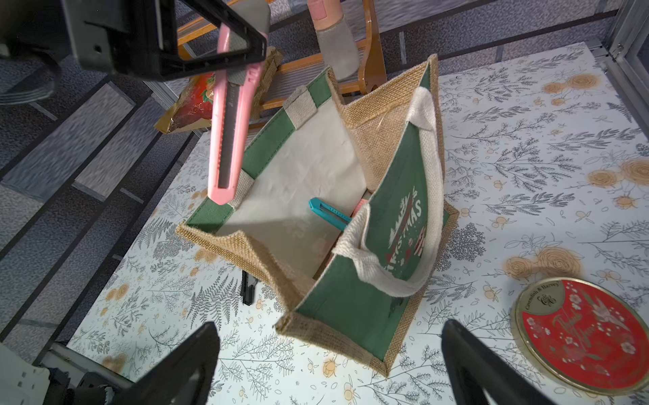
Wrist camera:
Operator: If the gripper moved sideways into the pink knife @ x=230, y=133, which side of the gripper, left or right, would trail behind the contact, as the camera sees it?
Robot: right
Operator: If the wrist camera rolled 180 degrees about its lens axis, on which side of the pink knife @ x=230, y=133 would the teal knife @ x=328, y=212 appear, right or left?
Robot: left
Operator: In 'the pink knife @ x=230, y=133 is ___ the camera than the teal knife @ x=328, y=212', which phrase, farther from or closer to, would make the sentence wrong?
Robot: farther from
